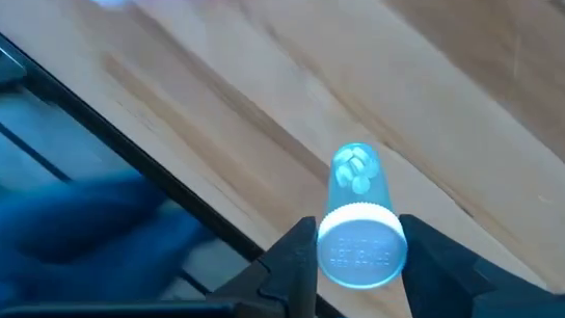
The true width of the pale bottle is 2.0cm.
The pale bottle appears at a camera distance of 9.1cm.
